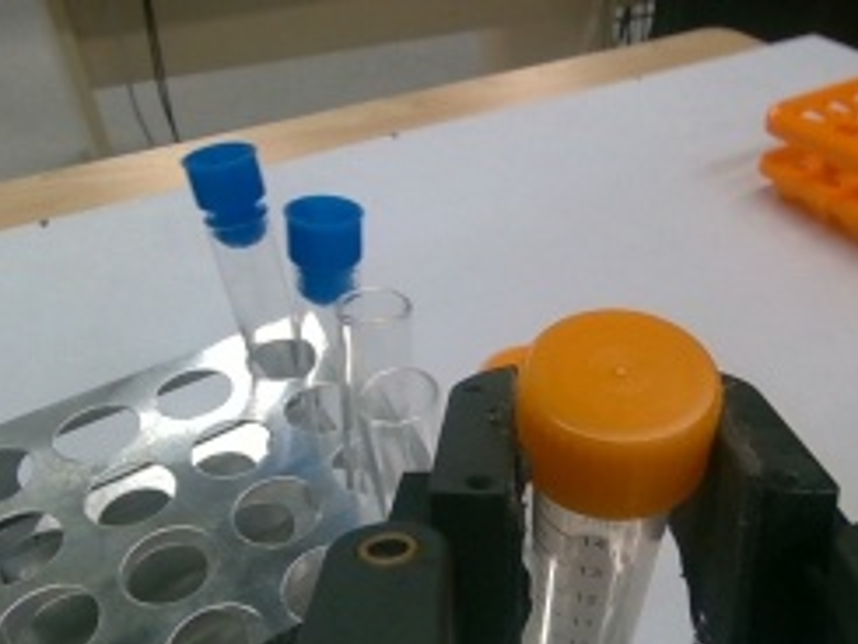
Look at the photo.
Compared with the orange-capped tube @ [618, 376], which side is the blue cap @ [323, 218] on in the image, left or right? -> left
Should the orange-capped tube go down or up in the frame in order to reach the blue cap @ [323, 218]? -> up
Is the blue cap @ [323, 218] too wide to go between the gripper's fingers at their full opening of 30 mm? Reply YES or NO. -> NO
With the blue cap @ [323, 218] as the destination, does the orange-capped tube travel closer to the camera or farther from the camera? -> farther
